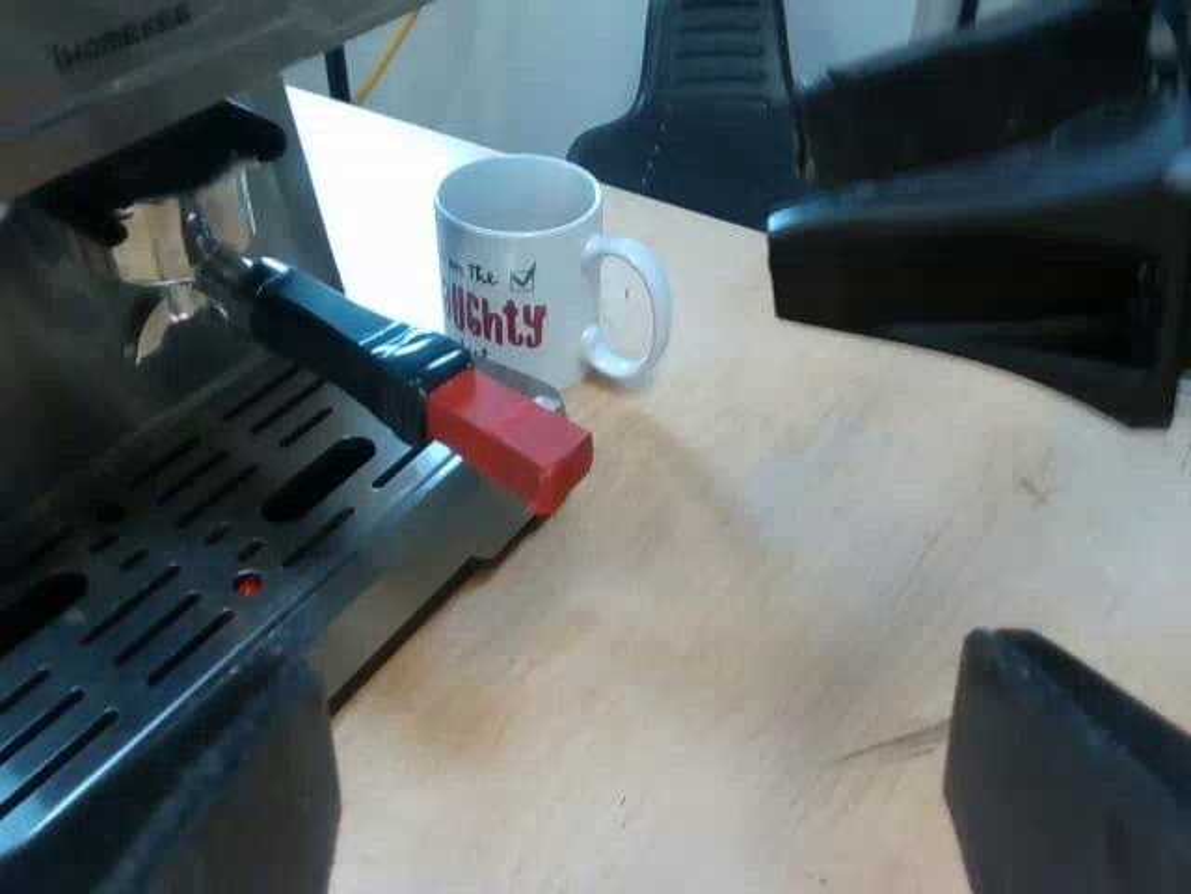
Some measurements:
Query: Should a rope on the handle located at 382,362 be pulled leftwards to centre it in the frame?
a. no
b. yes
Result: a
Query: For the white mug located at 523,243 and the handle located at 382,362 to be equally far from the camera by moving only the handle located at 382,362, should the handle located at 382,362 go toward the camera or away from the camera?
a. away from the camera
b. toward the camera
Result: a
